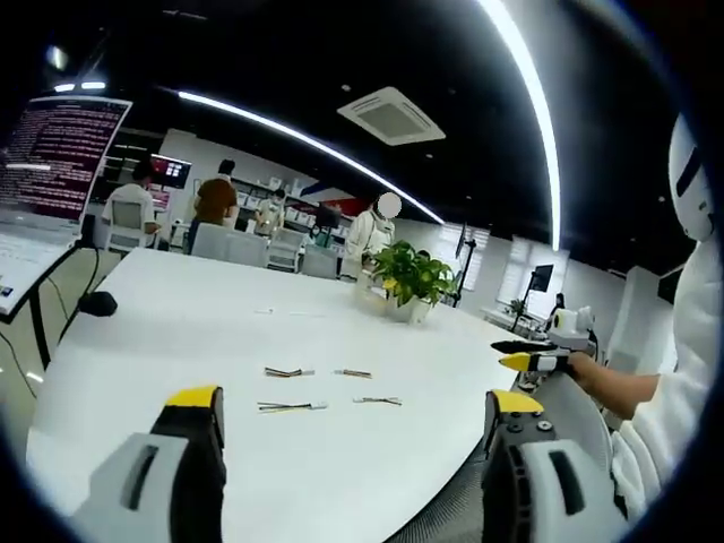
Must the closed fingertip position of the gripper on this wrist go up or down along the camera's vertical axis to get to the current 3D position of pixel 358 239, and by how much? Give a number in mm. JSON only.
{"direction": "up", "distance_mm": 374}

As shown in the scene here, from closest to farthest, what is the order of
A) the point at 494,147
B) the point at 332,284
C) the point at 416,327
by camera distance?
the point at 416,327
the point at 332,284
the point at 494,147

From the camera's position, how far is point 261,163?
4.934 metres

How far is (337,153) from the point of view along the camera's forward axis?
3932 mm

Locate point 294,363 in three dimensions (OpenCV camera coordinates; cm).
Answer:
(-12.1, 15.4, 41.9)

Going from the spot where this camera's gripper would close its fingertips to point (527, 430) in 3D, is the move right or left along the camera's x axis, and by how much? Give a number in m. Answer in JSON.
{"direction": "right", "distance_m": 0.069}

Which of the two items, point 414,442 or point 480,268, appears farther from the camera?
point 480,268

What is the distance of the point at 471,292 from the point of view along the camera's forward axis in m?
5.441

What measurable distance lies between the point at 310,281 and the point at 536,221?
461.3 centimetres

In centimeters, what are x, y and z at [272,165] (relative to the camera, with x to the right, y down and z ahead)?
(-214.9, -285.2, 514.3)

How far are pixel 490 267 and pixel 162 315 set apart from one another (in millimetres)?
6073

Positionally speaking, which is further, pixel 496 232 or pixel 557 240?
pixel 496 232

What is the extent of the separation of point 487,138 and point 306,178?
15.863ft

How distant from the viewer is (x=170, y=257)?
2.571ft

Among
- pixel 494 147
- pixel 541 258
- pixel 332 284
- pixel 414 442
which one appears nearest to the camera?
pixel 414 442

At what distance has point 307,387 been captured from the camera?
0.358m

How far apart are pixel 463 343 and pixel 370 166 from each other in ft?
14.209

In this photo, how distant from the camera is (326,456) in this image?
0.733 feet

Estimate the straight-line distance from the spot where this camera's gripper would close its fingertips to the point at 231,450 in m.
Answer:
0.194

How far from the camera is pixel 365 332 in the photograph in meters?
0.731

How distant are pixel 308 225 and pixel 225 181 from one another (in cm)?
395.7

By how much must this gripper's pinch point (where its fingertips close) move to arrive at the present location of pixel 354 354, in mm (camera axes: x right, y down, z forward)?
(-8, 122, 419)

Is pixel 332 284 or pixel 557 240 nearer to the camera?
pixel 332 284

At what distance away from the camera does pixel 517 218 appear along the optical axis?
4.034 metres

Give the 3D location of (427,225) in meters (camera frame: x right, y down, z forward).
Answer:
(1.751, -1.429, 5.877)

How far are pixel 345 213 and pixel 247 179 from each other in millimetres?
2633

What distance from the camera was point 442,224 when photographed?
565.9 cm
